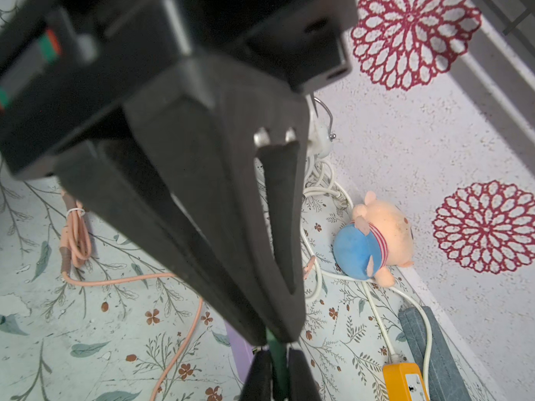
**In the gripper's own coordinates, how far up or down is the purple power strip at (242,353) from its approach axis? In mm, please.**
down by 158

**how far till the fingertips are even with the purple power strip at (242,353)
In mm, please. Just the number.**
127

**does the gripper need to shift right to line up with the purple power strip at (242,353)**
nope

